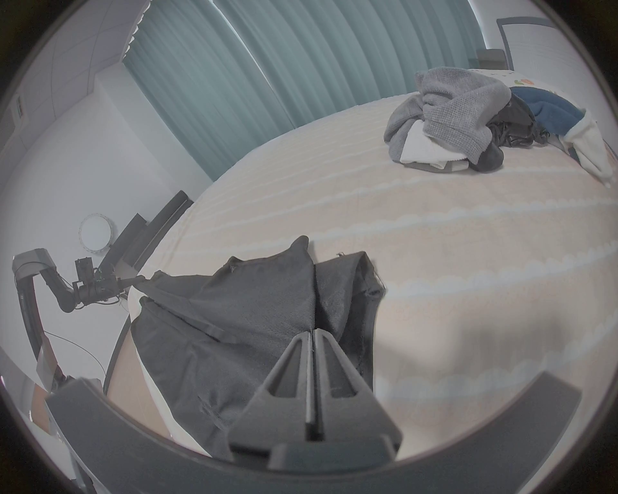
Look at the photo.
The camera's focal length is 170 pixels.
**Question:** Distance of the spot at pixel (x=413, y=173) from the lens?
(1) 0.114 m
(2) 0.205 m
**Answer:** (2)

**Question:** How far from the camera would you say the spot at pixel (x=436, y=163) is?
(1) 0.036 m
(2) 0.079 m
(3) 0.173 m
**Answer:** (3)

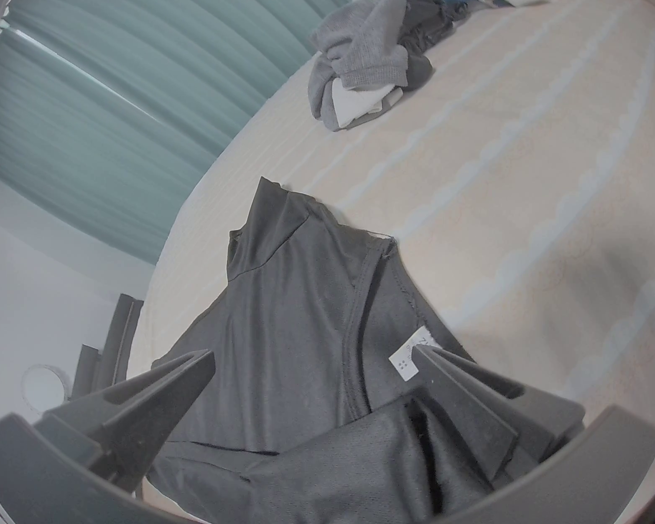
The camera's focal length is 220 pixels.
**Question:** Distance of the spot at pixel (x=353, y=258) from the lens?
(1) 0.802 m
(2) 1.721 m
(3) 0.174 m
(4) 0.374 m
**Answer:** (3)

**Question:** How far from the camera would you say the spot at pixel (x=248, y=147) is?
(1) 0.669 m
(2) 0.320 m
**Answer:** (1)

